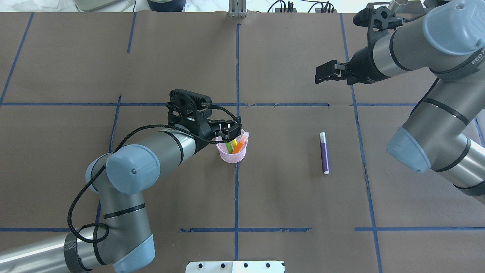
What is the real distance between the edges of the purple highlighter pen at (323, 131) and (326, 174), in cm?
13.6
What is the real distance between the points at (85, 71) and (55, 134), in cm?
24.4
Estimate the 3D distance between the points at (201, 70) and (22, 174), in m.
0.642
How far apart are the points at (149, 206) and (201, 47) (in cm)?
58.0
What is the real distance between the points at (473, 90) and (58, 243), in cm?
72.0
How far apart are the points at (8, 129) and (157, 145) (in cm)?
73.4
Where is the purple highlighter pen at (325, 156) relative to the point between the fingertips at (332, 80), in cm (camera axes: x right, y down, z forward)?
3.2, 20.2, 16.5
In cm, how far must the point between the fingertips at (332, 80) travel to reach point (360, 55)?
15.0
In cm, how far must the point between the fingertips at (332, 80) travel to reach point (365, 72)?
15.2
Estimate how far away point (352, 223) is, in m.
0.765
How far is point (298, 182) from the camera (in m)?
0.804
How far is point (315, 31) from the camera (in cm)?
101.6
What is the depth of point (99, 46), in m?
0.976
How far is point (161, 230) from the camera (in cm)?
75.6
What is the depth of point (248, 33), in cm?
100.9
